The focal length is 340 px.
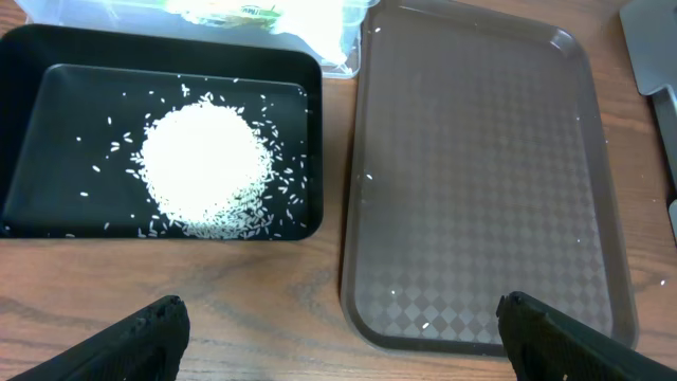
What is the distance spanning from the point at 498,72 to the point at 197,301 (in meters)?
0.42

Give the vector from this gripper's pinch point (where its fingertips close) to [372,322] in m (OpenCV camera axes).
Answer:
(0.029, 0.083, 0.209)

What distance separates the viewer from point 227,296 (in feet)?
0.96

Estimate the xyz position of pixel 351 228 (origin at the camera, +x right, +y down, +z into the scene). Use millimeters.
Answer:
(10, 34, 321)

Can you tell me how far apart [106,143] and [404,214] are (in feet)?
0.94

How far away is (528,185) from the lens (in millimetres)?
379

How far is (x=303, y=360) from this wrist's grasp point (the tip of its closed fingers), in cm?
22.4

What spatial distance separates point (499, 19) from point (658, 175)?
276 mm

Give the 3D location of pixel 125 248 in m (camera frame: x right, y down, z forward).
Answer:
(-0.184, 0.048, 0.290)

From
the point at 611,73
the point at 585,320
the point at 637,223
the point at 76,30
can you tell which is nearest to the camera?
the point at 76,30

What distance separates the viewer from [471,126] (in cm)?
38.9

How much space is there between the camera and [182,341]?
0.10m

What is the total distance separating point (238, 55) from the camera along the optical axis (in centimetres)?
33.0

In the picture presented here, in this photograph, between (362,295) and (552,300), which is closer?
(362,295)

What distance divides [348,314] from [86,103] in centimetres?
31.1

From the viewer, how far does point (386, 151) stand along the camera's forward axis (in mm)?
360

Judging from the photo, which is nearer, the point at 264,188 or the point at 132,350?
the point at 132,350

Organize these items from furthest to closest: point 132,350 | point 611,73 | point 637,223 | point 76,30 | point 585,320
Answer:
point 611,73
point 637,223
point 585,320
point 76,30
point 132,350

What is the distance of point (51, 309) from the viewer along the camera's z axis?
26.7 cm

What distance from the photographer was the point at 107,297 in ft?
0.91

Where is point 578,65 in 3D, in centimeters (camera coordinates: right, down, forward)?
(31.1, -16.5, 44.6)

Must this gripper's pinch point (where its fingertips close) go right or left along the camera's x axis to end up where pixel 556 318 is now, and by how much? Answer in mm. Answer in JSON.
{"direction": "right", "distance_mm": 48}

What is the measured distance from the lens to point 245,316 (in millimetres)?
291

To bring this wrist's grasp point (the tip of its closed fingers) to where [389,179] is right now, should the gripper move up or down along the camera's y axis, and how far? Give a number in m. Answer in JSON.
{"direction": "up", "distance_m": 0.046}

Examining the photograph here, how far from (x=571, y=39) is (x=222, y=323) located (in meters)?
0.53

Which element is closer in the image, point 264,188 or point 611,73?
point 264,188

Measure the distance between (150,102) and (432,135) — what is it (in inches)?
11.37
